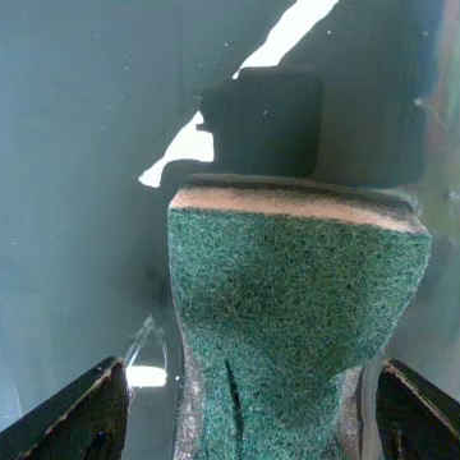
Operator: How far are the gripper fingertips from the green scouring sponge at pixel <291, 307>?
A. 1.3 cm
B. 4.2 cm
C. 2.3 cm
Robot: C.
